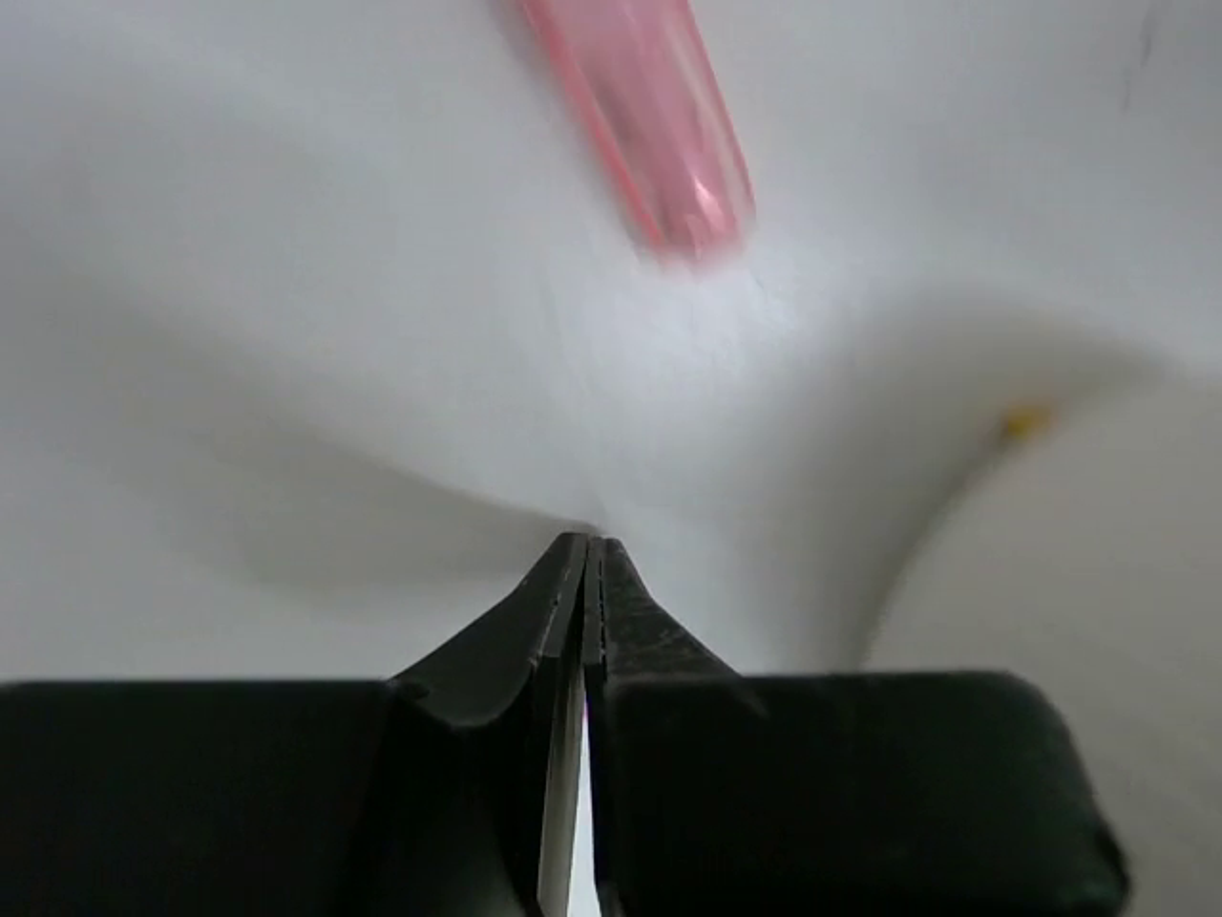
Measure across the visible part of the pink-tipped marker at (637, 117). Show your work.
True size ~ 2.6 cm
Edges: (594, 139), (714, 80)
Apparent size = sqrt((714 - 594)**2 + (139 - 80)**2) = 134 px
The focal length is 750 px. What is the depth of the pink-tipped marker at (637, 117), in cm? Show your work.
Distance = focal length * true size / apparent size = 750 * 2.6 / 134 = 14.6 cm
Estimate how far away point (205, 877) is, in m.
0.029
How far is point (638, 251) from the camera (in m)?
0.145
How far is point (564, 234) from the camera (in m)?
0.141
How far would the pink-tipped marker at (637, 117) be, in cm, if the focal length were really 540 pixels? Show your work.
Distance = focal length * true size / apparent size = 540 * 2.6 / 134 = 10.5 cm
